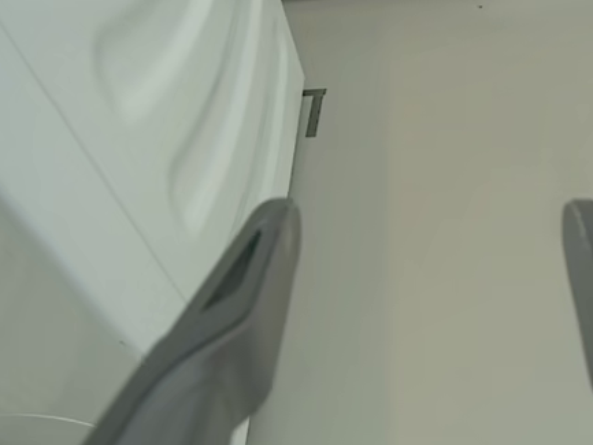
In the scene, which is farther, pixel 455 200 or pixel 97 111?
pixel 455 200

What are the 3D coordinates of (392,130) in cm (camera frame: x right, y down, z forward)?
(10.3, -10.4, 73.3)

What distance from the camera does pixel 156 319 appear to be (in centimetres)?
38.3

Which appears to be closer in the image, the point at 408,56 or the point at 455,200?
the point at 455,200

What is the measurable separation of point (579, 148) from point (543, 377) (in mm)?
265

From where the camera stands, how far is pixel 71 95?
12.61 inches

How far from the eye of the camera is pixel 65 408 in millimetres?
419

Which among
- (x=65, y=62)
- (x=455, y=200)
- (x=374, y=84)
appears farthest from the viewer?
(x=374, y=84)

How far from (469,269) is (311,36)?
42.7cm

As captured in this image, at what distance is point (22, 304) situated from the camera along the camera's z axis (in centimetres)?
33.4

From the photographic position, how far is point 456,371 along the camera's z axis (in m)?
0.529

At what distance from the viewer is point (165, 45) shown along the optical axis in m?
0.424

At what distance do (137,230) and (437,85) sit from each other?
1.612 feet

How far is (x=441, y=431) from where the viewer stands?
1.639 ft

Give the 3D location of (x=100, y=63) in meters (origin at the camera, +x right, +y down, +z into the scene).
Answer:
(-0.095, -0.079, 0.347)

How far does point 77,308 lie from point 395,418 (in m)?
0.275

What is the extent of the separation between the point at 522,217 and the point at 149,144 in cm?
36.9

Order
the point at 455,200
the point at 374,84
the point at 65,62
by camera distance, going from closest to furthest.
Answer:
1. the point at 65,62
2. the point at 455,200
3. the point at 374,84

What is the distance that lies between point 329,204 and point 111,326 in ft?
1.179

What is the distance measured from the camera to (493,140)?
688 millimetres

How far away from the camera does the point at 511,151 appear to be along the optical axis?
26.55 inches

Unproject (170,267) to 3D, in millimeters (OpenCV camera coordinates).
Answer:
(-71, 24, 402)
